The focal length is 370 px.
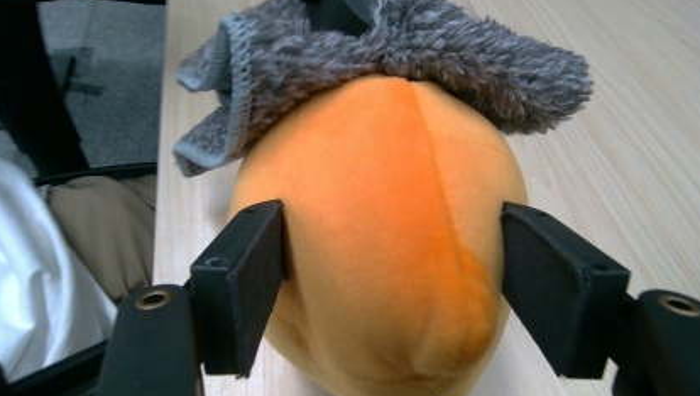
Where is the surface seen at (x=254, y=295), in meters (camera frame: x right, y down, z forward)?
(-0.019, 0.020, 0.074)

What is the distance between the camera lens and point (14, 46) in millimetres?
334

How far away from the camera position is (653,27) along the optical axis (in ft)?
1.222

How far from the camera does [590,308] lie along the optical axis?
66 millimetres

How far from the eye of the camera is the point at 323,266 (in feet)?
0.283

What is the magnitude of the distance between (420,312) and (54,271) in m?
0.281

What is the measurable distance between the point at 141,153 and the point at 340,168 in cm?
113.9

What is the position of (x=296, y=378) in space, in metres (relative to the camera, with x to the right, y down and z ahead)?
(-0.026, 0.089, 0.182)

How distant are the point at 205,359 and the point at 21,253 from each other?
26.8 centimetres

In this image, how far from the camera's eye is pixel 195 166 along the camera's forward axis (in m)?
0.144

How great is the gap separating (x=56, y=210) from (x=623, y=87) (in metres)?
0.487

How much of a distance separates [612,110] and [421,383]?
31.8 centimetres

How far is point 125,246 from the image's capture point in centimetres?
29.3

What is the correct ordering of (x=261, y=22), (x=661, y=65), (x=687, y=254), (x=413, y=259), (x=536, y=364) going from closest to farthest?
(x=413, y=259) → (x=261, y=22) → (x=536, y=364) → (x=687, y=254) → (x=661, y=65)

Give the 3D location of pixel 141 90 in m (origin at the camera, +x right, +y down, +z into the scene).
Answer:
(-0.668, -0.344, 1.175)

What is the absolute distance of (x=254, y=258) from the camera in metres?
0.074

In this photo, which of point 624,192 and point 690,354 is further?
point 624,192

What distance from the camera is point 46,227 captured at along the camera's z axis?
273 mm

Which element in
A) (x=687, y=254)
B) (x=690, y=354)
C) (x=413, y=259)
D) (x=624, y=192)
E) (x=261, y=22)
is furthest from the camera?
(x=624, y=192)

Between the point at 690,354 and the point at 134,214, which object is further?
the point at 134,214

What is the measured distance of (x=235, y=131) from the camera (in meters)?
0.116

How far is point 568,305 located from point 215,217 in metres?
0.199

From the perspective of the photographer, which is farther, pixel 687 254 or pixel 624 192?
pixel 624 192
